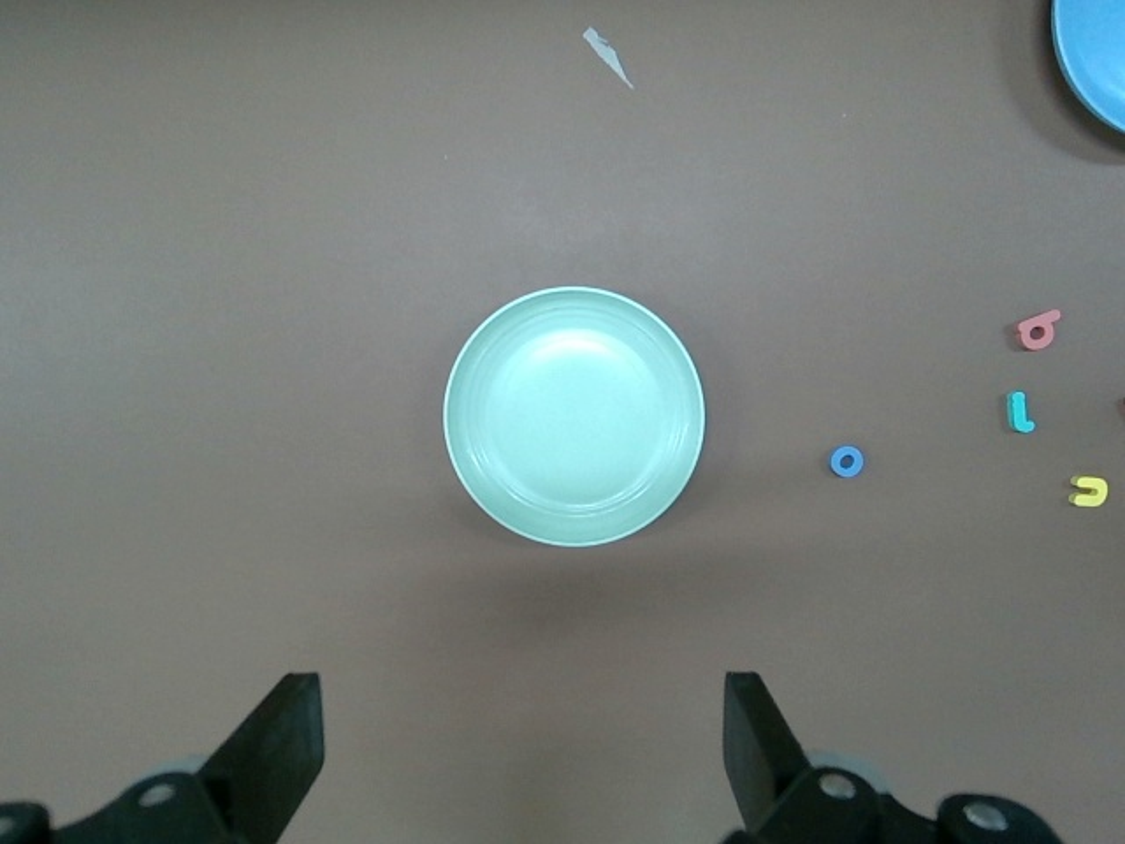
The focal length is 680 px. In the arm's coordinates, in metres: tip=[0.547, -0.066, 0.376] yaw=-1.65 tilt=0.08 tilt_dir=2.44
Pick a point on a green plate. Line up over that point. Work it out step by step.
Green plate: pixel (572, 394)
Going straight down, the gripper lands at: (577, 434)
Offset right in the image ≈ -0.004 m
Offset up in the image ≈ 0.032 m
Image right, in the arm's axes = (cos(yaw), sin(yaw)) = (cos(-1.65), sin(-1.65)) = (-0.079, -0.997)
Image up, in the arm's axes = (-sin(yaw), cos(yaw)) = (0.997, -0.079)
Move = offset right · image right + offset up · image up = -0.004 · (-0.079, -0.997) + 0.032 · (0.997, -0.079) = (0.032, 0.001) m
Goal = tip + move = (0.547, -0.066) + (0.032, 0.001) = (0.579, -0.065) m
Length of the move = √(0.032² + 0.001²) = 0.032 m
Lined up to begin with (within 0.02 m)? 0.032 ≥ 0.02, so no
